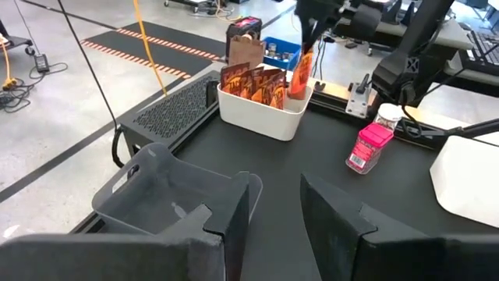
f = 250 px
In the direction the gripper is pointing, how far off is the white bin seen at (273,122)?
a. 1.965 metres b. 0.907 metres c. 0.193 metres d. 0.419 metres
d.
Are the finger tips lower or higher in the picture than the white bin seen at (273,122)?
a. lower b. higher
a.
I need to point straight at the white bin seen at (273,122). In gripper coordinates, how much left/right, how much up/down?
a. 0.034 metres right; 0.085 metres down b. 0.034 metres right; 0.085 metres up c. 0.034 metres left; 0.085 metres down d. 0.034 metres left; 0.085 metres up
a.
